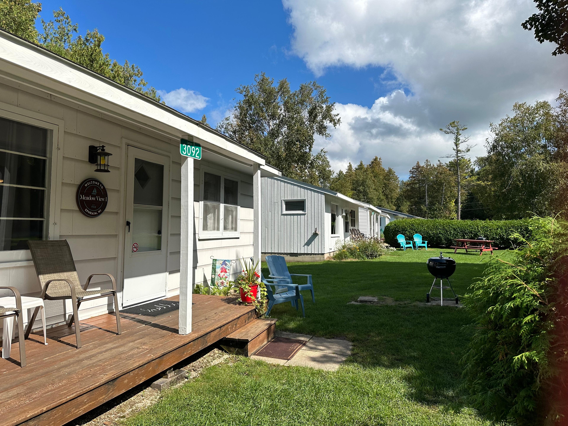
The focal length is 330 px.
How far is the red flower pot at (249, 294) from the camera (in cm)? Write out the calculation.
Opposite edges: (239, 291), (259, 291)
Actual size: about 27.9 cm
Size in pixels = 259 - 239 = 20 px
Distance from the camera = focal length * actual size / size in pixels = 330 * 27.9 / 20 = 460.4 cm
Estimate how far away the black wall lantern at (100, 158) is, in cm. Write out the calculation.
Opposite edges: (102, 145), (102, 172)
Actual size: about 31.2 cm
Size in pixels = 172 - 145 = 27 px
Distance from the camera = focal length * actual size / size in pixels = 330 * 31.2 / 27 = 381.3 cm
